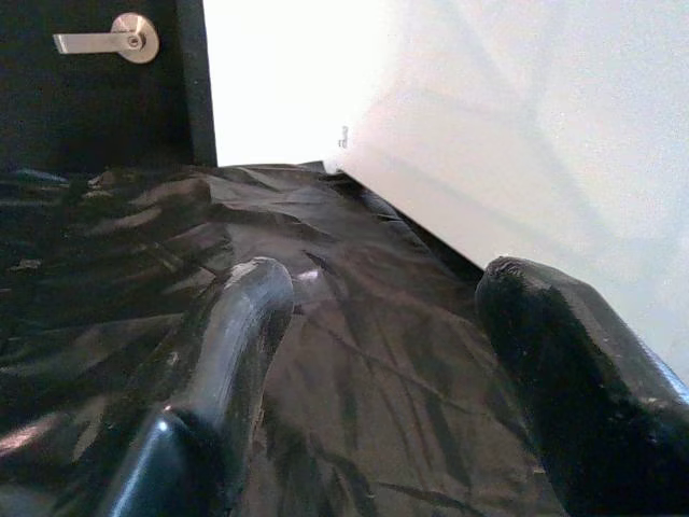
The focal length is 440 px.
Question: I want to know how far pixel (592,173) is from the camera.
Answer: 27.0cm.

Question: Checking: how far is the silver lever door handle at (108,39) from my camera right now?
Answer: 51.5cm.

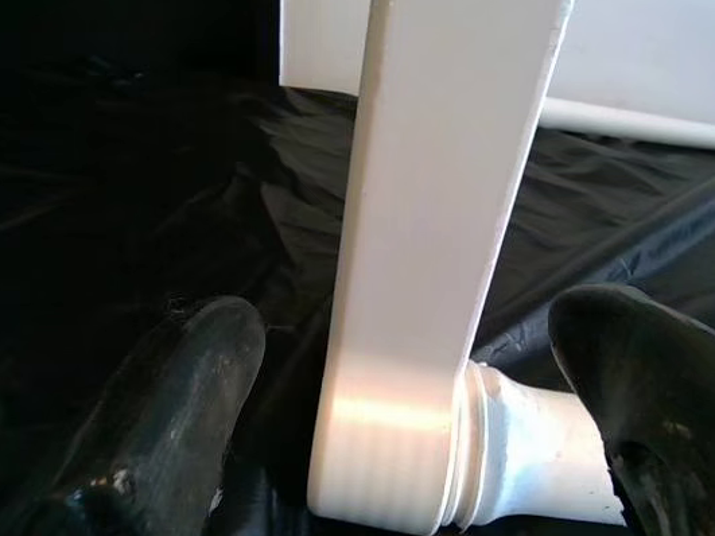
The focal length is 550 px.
Question: I want to know how far the leg at (539,451) is from the camera.
Answer: 15.6cm.

Question: Checking: how far is pixel (411,327) from my camera right now?
Answer: 13.7cm.

